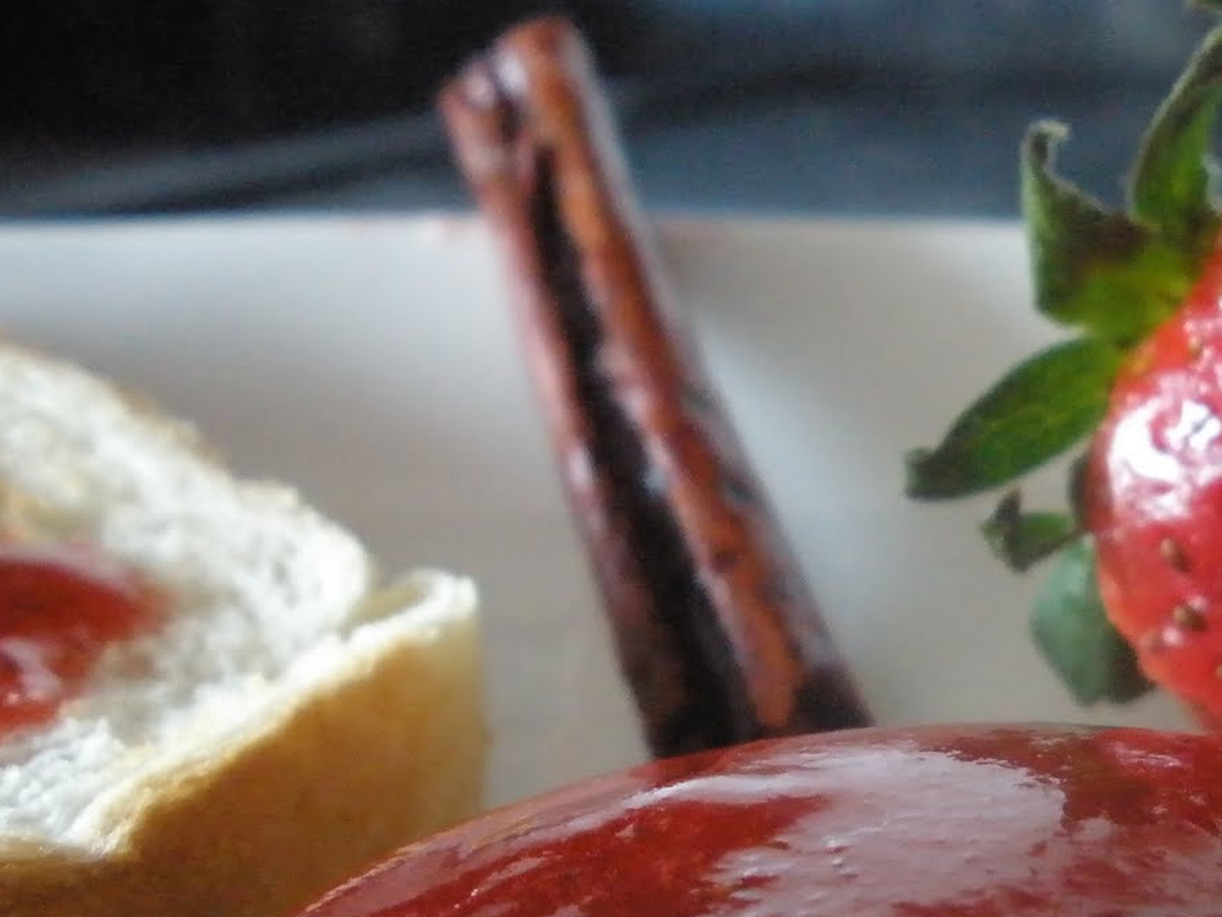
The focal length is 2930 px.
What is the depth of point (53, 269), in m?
0.157
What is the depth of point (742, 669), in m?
0.135
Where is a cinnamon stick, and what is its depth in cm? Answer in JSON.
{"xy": [636, 412], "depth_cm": 14.8}
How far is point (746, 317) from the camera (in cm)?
16.1
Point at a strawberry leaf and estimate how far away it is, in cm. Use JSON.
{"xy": [1192, 137], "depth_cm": 11.8}
